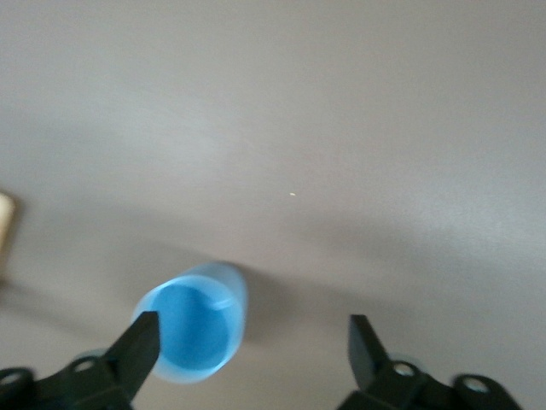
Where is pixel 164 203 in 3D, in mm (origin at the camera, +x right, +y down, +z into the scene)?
(-117, -5, 346)

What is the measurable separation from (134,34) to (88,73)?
0.206 feet

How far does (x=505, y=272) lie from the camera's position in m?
0.336

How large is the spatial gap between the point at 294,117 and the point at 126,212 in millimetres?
201

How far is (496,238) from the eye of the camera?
334 mm

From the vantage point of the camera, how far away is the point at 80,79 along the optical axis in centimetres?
34.0

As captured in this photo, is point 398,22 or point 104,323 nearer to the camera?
point 398,22

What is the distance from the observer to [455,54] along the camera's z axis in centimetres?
32.4

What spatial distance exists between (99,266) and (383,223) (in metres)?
0.304

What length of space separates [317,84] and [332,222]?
5.49 inches

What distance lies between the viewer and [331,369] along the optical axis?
35.0 cm

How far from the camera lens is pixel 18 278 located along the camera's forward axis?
14.08 inches

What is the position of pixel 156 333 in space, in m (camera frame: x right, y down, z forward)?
(-0.054, 0.057, 0.150)

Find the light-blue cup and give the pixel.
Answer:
(194,332)

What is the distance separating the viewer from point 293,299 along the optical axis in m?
0.347

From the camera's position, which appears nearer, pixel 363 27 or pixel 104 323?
pixel 363 27

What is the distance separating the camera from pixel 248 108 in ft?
1.101
